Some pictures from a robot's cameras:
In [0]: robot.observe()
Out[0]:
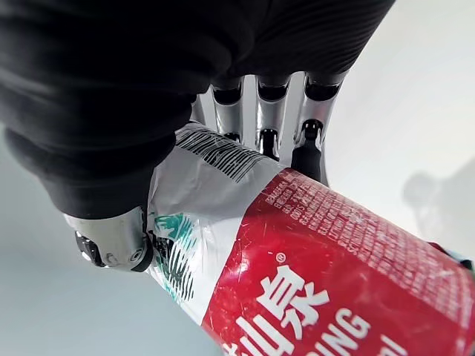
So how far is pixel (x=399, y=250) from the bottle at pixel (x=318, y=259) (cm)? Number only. 2.7
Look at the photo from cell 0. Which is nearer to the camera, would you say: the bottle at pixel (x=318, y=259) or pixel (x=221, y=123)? bottle at pixel (x=318, y=259)
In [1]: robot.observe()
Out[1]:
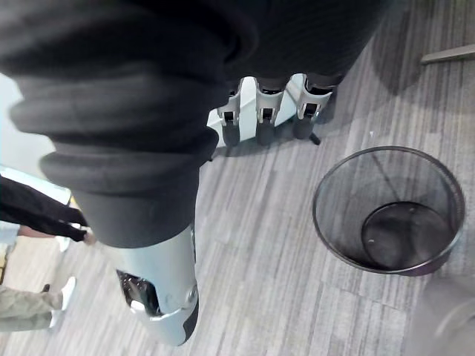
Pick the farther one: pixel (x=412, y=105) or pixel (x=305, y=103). pixel (x=412, y=105)
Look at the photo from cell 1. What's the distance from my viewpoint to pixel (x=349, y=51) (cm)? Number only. 8.5
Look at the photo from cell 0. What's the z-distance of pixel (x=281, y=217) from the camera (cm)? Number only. 8.2
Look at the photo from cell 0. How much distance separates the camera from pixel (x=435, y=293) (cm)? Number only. 6.6
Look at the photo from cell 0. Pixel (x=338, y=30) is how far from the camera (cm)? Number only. 7.1
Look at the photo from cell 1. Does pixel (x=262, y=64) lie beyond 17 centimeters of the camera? no
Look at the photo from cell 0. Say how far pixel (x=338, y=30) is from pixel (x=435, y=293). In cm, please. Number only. 8.6
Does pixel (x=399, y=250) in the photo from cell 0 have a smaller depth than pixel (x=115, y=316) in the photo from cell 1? yes
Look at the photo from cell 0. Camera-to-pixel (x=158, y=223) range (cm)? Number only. 9.0
